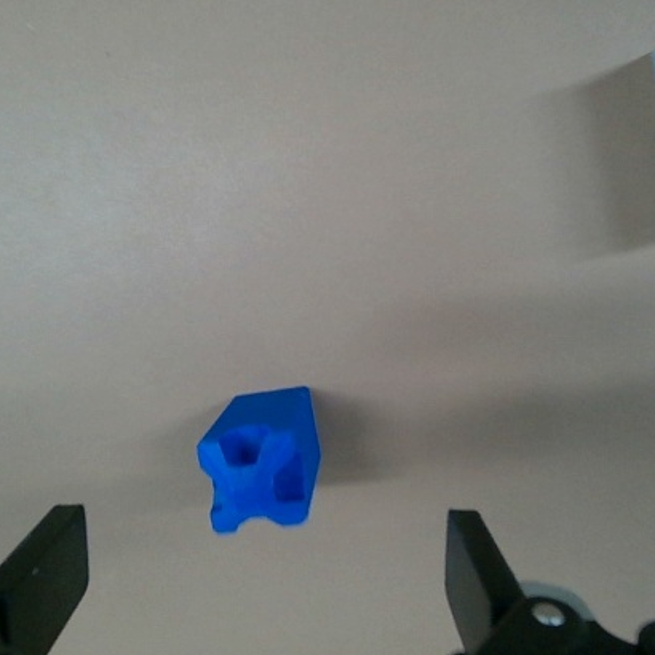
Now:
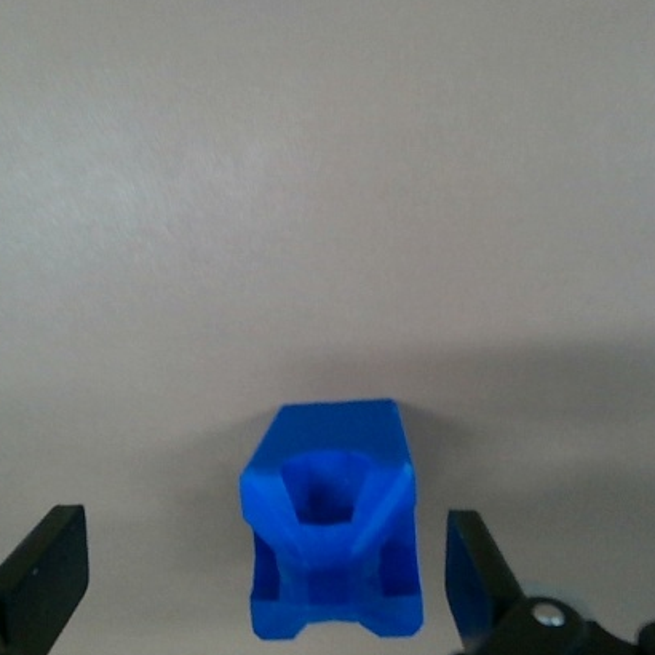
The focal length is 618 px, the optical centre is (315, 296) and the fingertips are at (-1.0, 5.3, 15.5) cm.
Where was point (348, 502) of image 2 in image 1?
[260, 454]
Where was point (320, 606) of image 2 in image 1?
[242, 509]
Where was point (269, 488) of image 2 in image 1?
[212, 449]
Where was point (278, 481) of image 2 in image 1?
[217, 444]
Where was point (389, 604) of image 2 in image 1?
[285, 507]
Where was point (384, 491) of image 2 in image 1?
[277, 446]
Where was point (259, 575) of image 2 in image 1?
[212, 499]
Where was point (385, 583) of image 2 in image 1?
[280, 495]
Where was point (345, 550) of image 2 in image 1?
[256, 479]
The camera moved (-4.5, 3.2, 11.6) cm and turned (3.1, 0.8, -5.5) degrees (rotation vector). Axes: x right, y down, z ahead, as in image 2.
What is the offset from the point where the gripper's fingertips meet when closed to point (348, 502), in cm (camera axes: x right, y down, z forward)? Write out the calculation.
Match in image 1: (260, 454)
Lens distortion: small
Without the rotation = (260, 454) rotated by (-3.1, -0.8, 5.5) degrees = (234, 484)
Parallax in x = 234 - 348 = -114 px
Pixels from centre = 234 - 315 = -81 px
Depth = (focal length * move right - pixels from centre * move ahead) / parallax = (618 * (-4.5) - (-81) * 11.6) / (-114) = (-2781 - (-939.6)) / (-114) = -1841.4 / (-114) = 16.2 cm
Right of the camera = (x - centre x) * depth / focal length = (348 - 315) * 16.2 / 618 = 0.9 cm
Down from the camera = (y - centre y) * depth / focal length = (502 - 296) * 16.2 / 618 = 5.4 cm
Offset = (right, down, depth) - fingertips = (0.9, 5.4, 16.2) - (-1.0, 5.3, 15.5) = (1.9, 0.1, 0.7) cm
Between the fingers? maybe
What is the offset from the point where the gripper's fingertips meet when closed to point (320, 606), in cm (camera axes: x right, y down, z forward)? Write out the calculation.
Match in image 1: (242, 509)
Lens distortion: small
Without the rotation = (242, 509) rotated by (-3.1, -0.8, 5.5) degrees = (210, 539)
Parallax in x = 210 - 320 = -110 px
Pixels from centre = 210 - 315 = -105 px
Depth = (focal length * move right - pixels from centre * move ahead) / parallax = (618 * (-4.5) - (-105) * 11.6) / (-110) = (-2781 - (-1218)) / (-110) = -1563 / (-110) = 14.2 cm
Right of the camera = (x - centre x) * depth / focal length = (320 - 315) * 14.2 / 618 = 0.1 cm
Down from the camera = (y - centre y) * depth / focal length = (606 - 296) * 14.2 / 618 = 7.1 cm
Offset = (right, down, depth) - fingertips = (0.1, 7.1, 14.2) - (-1.0, 5.3, 15.5) = (1.1, 1.8, -1.3) cm
Between the fingers? maybe
